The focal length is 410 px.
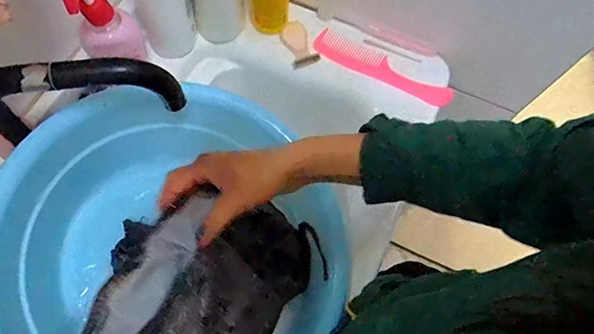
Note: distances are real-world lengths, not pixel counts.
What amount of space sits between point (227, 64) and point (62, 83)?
0.339m

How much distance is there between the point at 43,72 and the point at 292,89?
38.6 centimetres

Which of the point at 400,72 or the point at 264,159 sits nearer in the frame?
the point at 264,159

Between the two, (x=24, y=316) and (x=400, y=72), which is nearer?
(x=24, y=316)

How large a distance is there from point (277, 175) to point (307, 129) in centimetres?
33.0

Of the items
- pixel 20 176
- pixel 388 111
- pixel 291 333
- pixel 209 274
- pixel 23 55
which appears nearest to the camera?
pixel 209 274

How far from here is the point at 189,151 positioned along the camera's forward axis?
0.545m

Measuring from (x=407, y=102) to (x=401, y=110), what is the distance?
0.56 inches

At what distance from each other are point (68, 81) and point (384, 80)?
0.423 meters

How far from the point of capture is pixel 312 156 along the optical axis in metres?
0.358

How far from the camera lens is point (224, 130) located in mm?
512

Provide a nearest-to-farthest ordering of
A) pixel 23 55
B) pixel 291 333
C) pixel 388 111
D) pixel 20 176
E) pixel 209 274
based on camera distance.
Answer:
pixel 209 274 → pixel 20 176 → pixel 291 333 → pixel 23 55 → pixel 388 111

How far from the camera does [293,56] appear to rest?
24.77 inches

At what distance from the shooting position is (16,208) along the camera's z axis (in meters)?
0.386

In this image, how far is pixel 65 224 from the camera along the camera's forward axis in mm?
484

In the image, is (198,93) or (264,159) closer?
(264,159)

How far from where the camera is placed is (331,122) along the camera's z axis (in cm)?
66.1

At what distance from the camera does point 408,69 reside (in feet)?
2.074

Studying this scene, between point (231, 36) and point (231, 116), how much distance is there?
0.589ft

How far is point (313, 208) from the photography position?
1.690 ft

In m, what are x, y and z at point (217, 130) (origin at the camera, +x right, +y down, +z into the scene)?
(-0.101, -0.047, 0.511)

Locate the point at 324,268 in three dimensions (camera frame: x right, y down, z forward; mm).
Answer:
(32, 120, 487)

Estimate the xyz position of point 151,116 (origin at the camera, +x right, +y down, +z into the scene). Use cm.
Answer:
(-17.4, -6.1, 47.7)
